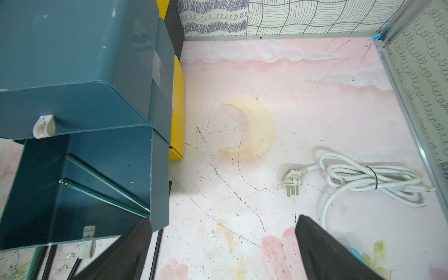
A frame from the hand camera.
Question: What's the forward offset of the yellow lowest drawer at (178, 123) from the fingertips along the tool axis? A rough figure will do.
Answer: The yellow lowest drawer at (178, 123): 9 in.

Question: Left or right: where is the yellow lowest drawer at (178, 123) relative to the jaws?
Answer: Hmm, left.

